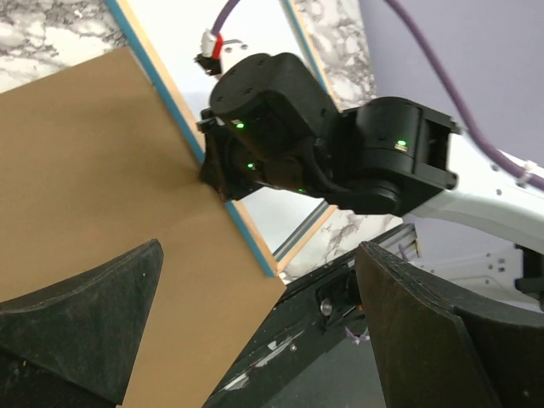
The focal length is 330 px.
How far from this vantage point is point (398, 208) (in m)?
0.258

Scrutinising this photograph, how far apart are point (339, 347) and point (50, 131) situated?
560 millimetres

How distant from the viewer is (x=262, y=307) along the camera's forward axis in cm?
49.9

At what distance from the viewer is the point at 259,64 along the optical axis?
23.5 cm

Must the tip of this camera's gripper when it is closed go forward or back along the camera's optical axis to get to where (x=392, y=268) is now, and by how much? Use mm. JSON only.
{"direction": "back", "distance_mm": 41}

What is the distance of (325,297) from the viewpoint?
0.596 metres

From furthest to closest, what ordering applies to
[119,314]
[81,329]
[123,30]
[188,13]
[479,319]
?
[188,13]
[123,30]
[119,314]
[81,329]
[479,319]

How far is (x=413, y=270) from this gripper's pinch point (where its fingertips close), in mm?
67

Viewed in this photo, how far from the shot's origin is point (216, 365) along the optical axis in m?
0.439

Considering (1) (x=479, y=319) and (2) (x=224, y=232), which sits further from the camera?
(2) (x=224, y=232)

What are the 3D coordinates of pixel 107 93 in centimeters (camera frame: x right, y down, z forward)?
(-19.3, -13.2, 38.2)

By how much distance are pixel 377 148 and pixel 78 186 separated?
0.307 m

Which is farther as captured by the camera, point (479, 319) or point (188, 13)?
point (188, 13)

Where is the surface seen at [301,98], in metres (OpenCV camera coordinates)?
(0.018, -0.074, 0.224)

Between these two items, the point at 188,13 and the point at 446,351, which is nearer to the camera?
the point at 446,351

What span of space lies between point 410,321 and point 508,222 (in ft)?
0.708

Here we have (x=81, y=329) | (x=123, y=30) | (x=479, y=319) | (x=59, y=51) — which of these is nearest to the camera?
(x=479, y=319)

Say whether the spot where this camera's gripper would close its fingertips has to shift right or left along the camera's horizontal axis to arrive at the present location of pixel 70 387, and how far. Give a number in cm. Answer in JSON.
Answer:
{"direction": "left", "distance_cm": 4.4}

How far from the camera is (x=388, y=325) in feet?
0.352

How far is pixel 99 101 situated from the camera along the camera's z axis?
37.5cm

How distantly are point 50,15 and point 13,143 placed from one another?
0.146 m

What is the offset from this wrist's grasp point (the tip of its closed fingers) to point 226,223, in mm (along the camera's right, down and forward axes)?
(-62, 3, 327)

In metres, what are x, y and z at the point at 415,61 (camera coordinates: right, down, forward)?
(0.321, -0.334, 0.752)

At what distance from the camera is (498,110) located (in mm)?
666

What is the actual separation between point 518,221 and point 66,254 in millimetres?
410

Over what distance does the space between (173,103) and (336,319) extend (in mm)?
455

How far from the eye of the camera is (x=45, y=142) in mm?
336
